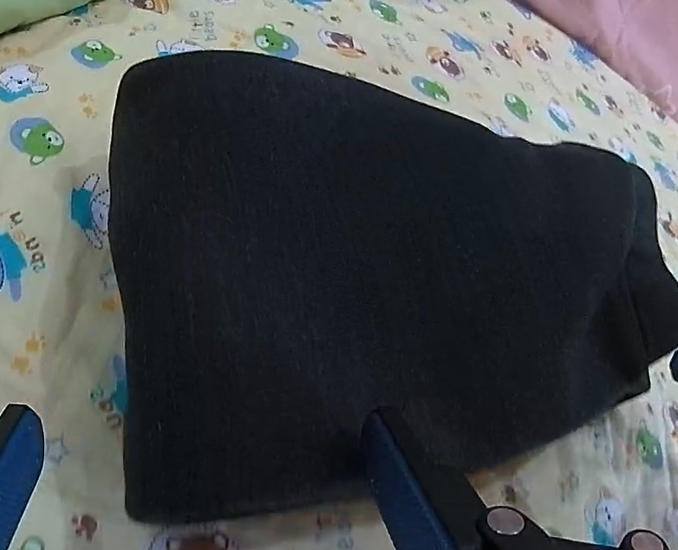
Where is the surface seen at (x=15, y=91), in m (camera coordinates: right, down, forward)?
(-0.152, -0.091, 0.211)

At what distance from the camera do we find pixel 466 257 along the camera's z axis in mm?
170

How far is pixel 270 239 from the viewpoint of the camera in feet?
0.468

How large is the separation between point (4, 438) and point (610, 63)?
0.606 metres

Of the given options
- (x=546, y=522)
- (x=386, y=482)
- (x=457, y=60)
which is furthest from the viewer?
(x=457, y=60)

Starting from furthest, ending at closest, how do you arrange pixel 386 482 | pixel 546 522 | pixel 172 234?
pixel 546 522 → pixel 172 234 → pixel 386 482

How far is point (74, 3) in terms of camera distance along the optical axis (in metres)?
0.261

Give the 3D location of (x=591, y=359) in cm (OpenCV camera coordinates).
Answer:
(10.6, 3.3, 19.9)

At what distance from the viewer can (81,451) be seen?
0.142 meters

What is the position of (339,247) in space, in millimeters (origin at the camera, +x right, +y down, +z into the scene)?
(0, -8, 152)

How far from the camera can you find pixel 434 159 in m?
0.179

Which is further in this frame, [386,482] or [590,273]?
[590,273]

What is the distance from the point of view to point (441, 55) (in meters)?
0.377

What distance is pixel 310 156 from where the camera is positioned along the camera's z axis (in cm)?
15.8

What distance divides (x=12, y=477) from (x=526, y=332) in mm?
157

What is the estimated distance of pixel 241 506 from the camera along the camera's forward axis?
11.4 centimetres

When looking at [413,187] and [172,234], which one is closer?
[172,234]

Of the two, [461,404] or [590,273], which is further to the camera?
[590,273]

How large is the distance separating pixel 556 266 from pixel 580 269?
0.015 m

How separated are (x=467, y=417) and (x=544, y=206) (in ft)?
0.298

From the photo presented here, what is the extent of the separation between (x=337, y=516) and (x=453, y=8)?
429 mm

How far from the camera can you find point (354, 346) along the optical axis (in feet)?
0.466

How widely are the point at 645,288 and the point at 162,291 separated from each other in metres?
0.212
